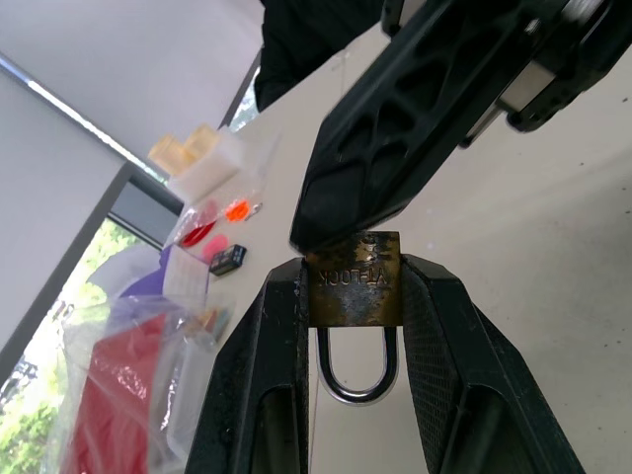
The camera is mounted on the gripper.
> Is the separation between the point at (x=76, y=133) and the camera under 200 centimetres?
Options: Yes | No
Yes
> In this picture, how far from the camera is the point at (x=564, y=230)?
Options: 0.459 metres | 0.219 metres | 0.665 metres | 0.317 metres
0.219 metres
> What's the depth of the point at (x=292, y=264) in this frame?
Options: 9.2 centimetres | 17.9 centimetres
9.2 centimetres
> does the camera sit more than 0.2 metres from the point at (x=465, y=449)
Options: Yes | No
No
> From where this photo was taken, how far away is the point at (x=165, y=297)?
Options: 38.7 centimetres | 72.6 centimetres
38.7 centimetres
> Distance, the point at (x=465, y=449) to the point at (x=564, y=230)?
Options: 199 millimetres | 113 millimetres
199 millimetres
